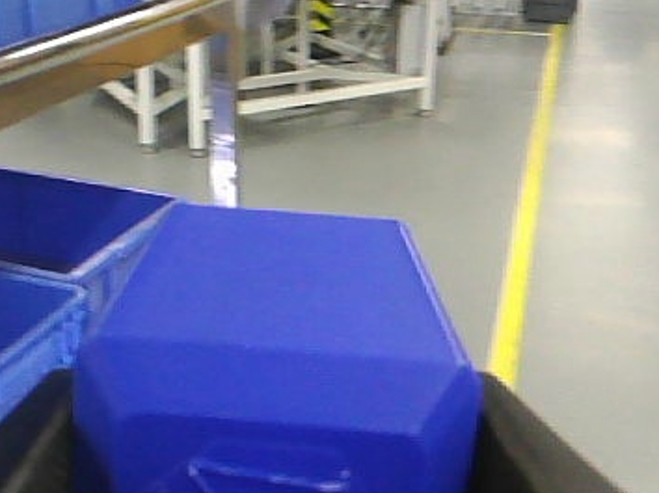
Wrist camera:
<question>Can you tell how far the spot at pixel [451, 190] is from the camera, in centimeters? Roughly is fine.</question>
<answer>321 cm</answer>
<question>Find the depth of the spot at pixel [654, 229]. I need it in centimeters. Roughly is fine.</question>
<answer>297 cm</answer>
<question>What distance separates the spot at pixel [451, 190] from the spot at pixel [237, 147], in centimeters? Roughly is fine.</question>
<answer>178 cm</answer>
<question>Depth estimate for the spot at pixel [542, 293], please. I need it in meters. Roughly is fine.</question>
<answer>2.54 m</answer>
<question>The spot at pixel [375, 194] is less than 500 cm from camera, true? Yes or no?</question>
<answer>yes</answer>
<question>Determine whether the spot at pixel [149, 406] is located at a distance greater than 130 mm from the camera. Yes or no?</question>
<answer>no</answer>
